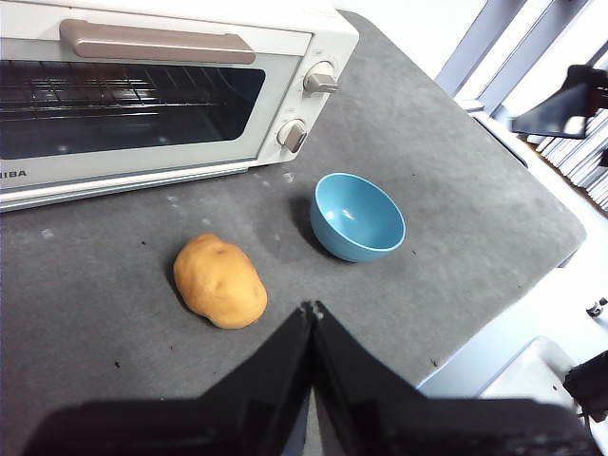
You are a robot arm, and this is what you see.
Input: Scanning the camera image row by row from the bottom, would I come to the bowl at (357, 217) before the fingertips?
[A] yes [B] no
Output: B
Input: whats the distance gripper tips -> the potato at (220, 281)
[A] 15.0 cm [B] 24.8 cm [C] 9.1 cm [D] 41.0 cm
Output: B
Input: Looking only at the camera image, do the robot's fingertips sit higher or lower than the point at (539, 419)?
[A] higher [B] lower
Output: A
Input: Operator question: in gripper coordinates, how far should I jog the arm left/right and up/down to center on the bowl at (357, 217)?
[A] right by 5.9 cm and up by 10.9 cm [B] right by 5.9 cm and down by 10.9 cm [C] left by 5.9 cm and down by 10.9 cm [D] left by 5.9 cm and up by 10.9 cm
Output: B
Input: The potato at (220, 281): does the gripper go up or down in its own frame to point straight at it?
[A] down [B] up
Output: A
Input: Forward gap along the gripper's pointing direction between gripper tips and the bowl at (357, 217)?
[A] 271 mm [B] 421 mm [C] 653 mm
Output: B
